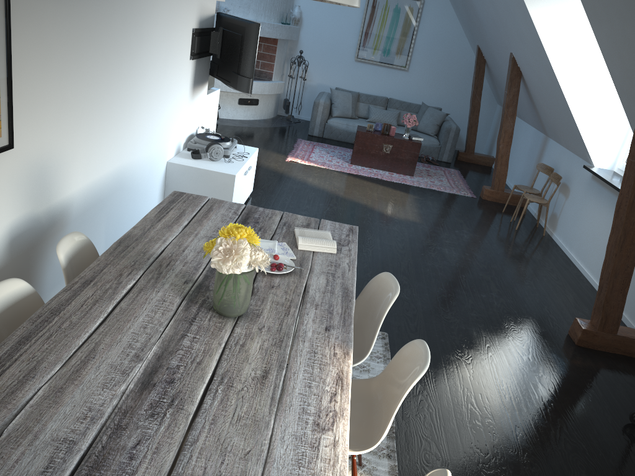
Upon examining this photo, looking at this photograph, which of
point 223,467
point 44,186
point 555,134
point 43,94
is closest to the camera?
point 223,467

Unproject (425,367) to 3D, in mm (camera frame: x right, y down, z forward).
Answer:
(399, 477, 2028)

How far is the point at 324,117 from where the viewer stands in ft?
29.5

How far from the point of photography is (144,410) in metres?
1.59

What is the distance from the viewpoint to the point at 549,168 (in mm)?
6667

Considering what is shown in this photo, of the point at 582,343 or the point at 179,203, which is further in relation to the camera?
the point at 582,343

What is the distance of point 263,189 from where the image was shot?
6.12 metres

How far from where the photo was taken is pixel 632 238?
375 cm

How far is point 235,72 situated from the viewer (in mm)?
5069

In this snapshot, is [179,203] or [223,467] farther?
[179,203]

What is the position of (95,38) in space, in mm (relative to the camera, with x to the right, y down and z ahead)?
(-1224, -1098, 3027)

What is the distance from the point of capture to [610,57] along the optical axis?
3.85 m

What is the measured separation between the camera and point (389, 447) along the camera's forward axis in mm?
2735

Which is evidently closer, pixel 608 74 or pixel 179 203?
pixel 179 203

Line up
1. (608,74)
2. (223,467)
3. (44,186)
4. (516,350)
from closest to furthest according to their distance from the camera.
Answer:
(223,467) → (44,186) → (516,350) → (608,74)

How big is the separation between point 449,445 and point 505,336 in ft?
4.59

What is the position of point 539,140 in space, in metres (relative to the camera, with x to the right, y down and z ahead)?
(3.01, -1.32, 7.44)

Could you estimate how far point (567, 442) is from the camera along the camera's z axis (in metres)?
3.03

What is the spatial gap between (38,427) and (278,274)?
1.25 meters

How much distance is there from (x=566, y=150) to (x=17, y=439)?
648cm

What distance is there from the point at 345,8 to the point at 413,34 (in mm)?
1256

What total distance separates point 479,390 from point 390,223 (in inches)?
108

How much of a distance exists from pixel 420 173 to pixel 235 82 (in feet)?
12.4
